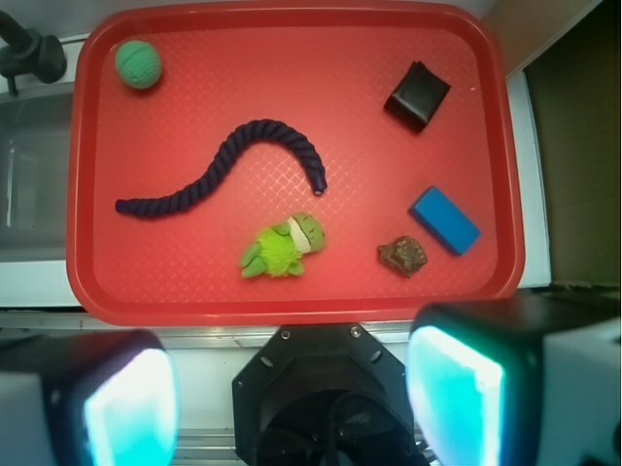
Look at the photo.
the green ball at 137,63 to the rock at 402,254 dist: 28.3 centimetres
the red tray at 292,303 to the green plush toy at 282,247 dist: 5.5 centimetres
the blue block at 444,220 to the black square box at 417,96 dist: 11.1 centimetres
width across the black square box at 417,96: 3.9 centimetres
